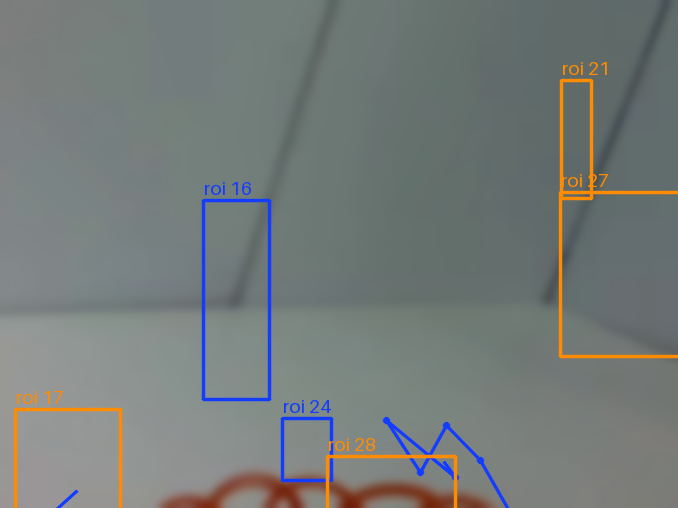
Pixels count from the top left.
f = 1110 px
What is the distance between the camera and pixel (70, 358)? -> about 52.5 cm
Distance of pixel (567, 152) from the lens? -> about 92.0 cm
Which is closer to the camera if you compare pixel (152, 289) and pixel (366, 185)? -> pixel (152, 289)
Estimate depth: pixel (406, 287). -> about 82.4 cm
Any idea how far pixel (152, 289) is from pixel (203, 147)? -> about 8.7 cm
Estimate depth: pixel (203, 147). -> about 60.9 cm
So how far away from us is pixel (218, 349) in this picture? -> about 60.5 cm
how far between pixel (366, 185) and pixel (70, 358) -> about 27.4 cm
